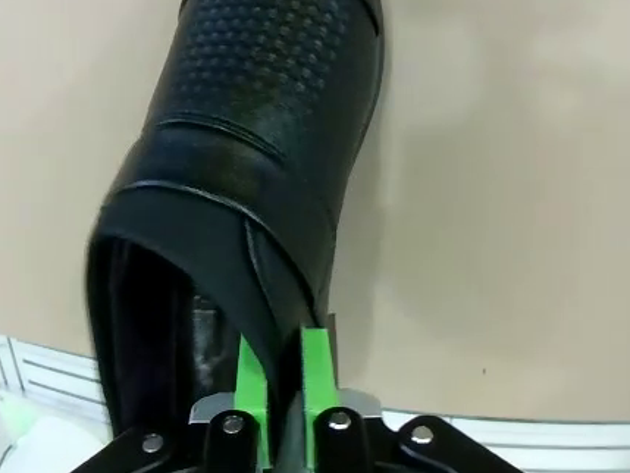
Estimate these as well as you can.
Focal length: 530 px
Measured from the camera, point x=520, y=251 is 235 mm away.
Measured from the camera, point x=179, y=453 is 102 mm away.
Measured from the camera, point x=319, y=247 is 158 mm away.
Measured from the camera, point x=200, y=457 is 102 mm away.
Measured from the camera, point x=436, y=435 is 106 mm away.
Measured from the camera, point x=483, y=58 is 210 mm away.
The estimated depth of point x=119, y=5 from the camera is 237 mm.
